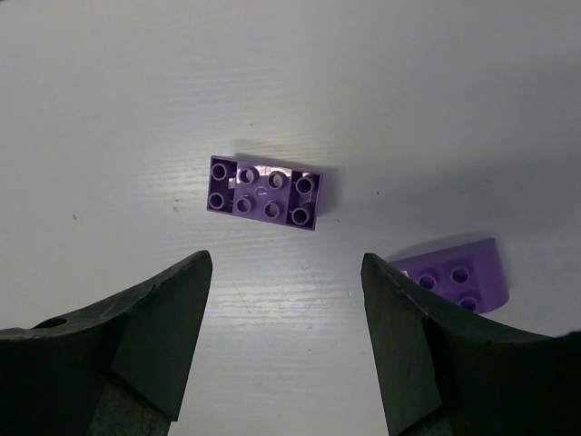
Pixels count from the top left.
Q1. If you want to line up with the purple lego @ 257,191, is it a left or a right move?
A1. It's left for the purple lego @ 257,191.

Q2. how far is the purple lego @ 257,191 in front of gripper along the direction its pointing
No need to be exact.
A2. About 5 centimetres.

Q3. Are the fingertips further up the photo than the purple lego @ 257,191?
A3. No.

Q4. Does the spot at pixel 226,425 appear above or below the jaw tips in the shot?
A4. The spot at pixel 226,425 appears below the jaw tips in the shot.

